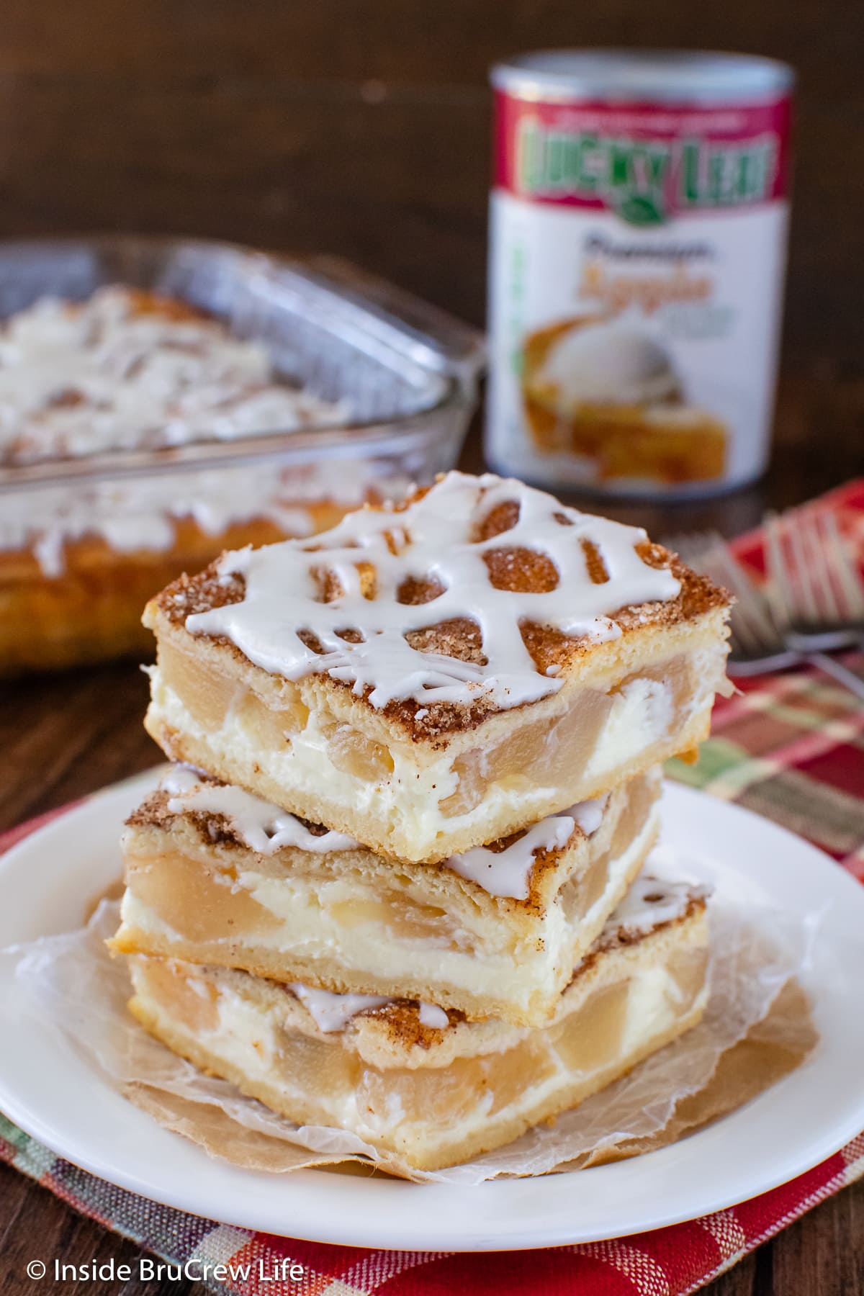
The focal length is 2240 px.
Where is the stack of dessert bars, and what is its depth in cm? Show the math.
Position in the image: (423, 816)
Endpoints: (335, 1121), (521, 484)
Span in the image = sqrt((521 - 335)^2 + (1121 - 484)^2) = 664 px
True span: about 9.7 cm
Depth = focal length * true span / span in the image = 2240 * 9.7 / 664 = 32.7 cm
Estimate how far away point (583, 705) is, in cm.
31.9
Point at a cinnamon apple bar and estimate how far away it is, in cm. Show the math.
Position in the image: (439, 665)
Endpoints: (154, 691), (724, 644)
Span in the image = sqrt((724 - 154)^2 + (691 - 644)^2) = 572 px
True span: about 8.3 cm
Depth = focal length * true span / span in the image = 2240 * 8.3 / 572 = 32.5 cm
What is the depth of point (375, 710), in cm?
30.4
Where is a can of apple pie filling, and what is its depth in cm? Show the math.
Position in the image: (638, 268)
Endpoints: (622, 494), (649, 55)
Span in the image = sqrt((649 - 622)^2 + (494 - 55)^2) = 440 px
True span: about 11.0 cm
Depth = focal length * true span / span in the image = 2240 * 11.0 / 440 = 56.0 cm
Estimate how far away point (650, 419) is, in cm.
57.0
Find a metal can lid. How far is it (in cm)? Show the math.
Position in the image: (644, 75)
Endpoints: (491, 73), (794, 78)
Span in the image = sqrt((794 - 491)^2 + (78 - 73)^2) = 303 px
True span: about 7.7 cm
Depth = focal length * true span / span in the image = 2240 * 7.7 / 303 = 56.9 cm
